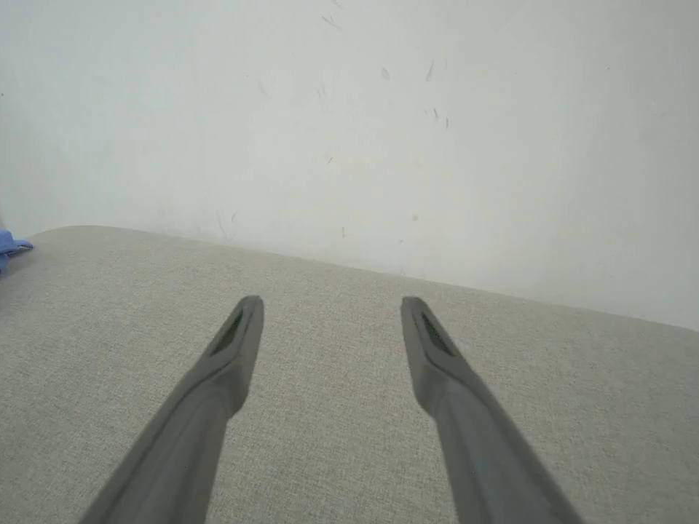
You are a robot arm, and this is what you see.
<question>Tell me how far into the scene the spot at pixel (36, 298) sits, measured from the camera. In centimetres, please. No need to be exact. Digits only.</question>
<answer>39</answer>
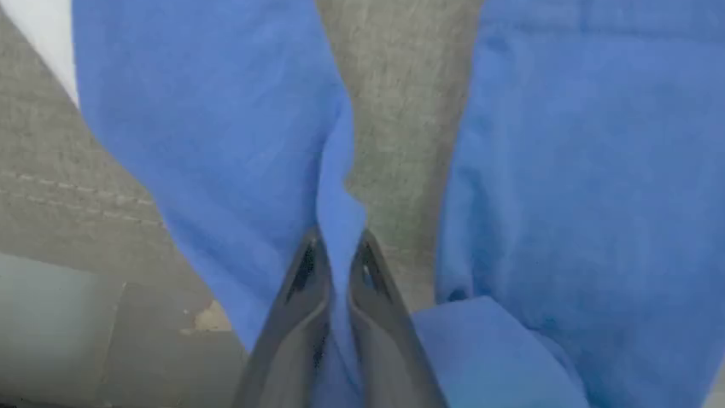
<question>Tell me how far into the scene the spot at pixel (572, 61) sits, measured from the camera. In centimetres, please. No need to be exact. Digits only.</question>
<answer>13</answer>
